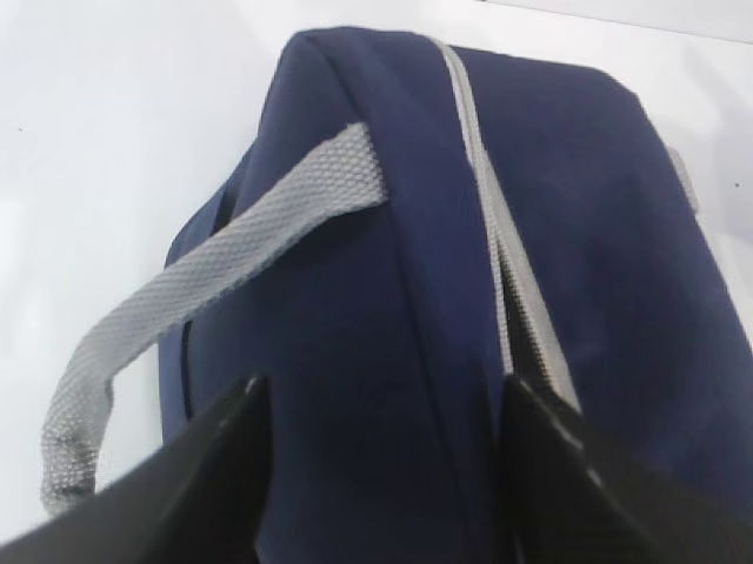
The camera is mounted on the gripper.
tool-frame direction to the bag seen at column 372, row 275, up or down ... up
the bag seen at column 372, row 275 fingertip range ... 2.9 centimeters
